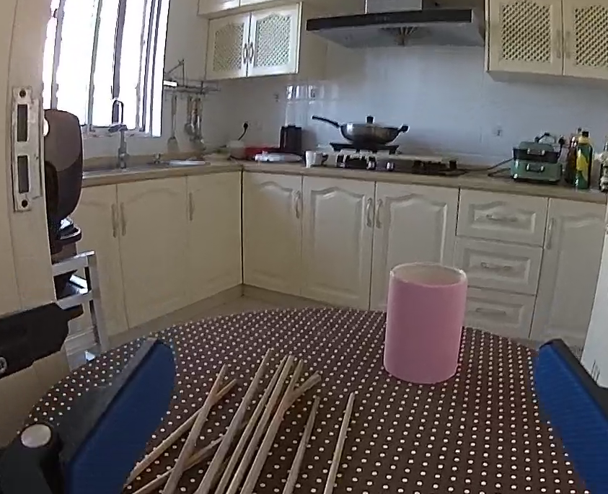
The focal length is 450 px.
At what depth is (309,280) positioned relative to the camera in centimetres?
232.1

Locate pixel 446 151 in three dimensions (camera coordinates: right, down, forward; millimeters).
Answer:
(764, -516, 2288)

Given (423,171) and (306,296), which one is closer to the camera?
(423,171)

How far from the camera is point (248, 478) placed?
0.28m

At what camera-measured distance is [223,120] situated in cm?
294.3

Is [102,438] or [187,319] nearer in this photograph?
[102,438]

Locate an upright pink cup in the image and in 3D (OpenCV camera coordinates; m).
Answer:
[423, 332], at (0.112, 0.082, 0.411)

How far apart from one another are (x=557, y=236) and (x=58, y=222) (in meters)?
1.76

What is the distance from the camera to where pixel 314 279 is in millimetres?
2309

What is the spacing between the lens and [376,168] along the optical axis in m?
2.15

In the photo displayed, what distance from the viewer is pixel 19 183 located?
1.404ft

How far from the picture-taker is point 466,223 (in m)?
1.83

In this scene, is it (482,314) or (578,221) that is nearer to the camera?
(578,221)

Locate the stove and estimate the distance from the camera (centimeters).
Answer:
(393, 164), 211.3 centimeters

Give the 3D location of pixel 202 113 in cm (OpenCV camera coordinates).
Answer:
(-67.7, -85.8, 277.7)

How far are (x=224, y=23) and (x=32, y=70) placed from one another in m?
2.52

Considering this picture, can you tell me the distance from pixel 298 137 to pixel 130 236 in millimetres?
1286

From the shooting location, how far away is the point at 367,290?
2.16 meters

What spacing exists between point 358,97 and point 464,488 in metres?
2.46
